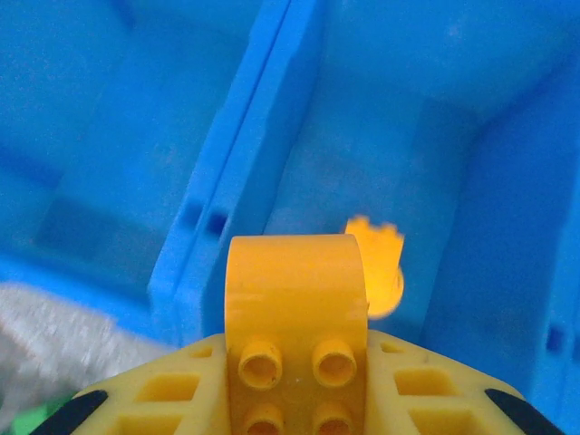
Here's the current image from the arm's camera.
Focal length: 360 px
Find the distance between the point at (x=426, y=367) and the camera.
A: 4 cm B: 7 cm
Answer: B
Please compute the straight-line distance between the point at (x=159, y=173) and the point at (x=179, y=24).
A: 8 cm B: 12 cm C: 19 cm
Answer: B
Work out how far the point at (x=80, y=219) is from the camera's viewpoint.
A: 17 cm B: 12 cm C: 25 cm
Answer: C
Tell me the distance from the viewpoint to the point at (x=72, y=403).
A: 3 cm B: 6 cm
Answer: B
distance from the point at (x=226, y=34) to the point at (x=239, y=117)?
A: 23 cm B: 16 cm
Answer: B
